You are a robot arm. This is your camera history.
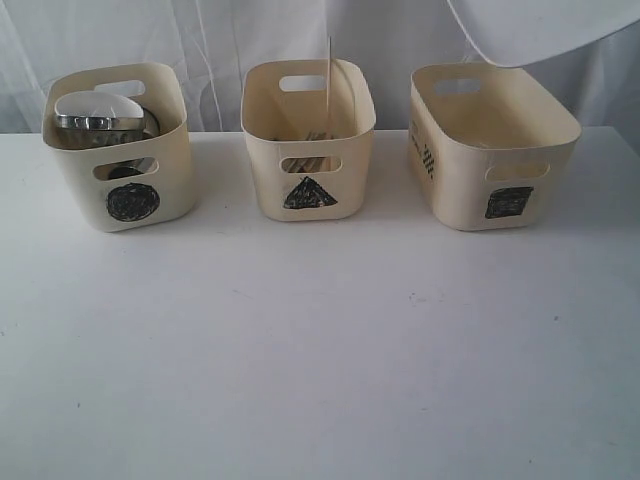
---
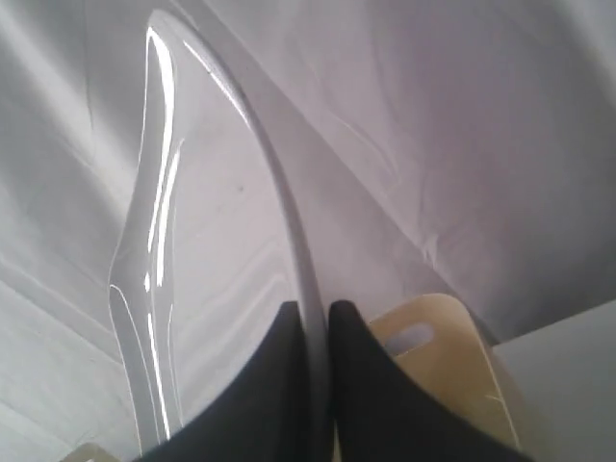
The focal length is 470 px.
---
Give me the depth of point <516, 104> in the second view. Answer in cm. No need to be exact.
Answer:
50
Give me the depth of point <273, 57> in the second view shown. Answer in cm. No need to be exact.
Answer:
49
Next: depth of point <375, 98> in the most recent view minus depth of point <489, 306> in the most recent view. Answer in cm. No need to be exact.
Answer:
-12
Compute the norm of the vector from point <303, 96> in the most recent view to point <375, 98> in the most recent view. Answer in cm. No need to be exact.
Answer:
8
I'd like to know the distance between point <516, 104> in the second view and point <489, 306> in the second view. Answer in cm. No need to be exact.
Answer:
27
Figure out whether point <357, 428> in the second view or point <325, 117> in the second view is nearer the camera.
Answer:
point <357, 428> in the second view
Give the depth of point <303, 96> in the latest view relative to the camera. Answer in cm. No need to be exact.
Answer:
51
